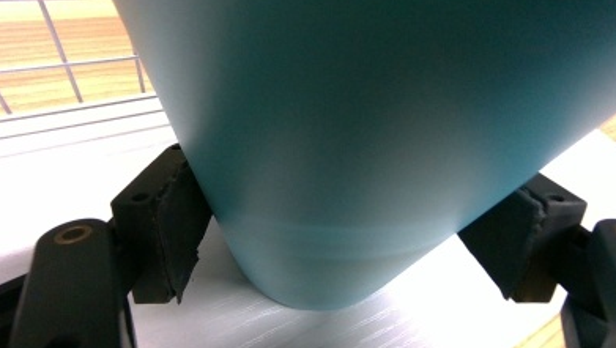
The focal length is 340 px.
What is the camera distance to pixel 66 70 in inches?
5.37

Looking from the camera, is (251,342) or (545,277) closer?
(545,277)

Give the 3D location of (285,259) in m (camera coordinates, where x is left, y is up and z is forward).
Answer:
(0.005, -0.020, 0.080)

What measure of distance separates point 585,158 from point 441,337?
0.164 m

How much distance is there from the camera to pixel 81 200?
0.426 ft

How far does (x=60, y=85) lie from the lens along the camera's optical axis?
170mm

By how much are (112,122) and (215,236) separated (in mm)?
76

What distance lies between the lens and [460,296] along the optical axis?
0.137m

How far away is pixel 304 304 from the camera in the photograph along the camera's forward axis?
0.379ft

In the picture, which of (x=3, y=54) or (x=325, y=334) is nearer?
(x=325, y=334)

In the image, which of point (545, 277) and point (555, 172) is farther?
point (555, 172)

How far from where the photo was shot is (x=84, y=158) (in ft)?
0.465

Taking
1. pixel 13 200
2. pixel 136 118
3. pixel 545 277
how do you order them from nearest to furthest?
pixel 545 277 < pixel 13 200 < pixel 136 118

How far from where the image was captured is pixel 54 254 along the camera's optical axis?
61mm

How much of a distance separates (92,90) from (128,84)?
0.017m

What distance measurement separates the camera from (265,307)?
0.121 metres

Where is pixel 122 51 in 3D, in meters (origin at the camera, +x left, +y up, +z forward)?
(0.109, 0.072, 0.196)

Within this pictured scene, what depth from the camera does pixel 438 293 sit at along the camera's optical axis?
135 millimetres

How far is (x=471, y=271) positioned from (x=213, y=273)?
4.16 inches

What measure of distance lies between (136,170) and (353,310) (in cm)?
10.4

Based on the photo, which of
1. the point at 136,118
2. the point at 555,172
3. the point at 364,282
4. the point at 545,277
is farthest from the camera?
the point at 555,172

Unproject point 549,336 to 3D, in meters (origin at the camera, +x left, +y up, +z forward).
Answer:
(-0.094, -0.063, 0.134)

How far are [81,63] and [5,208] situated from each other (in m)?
0.063
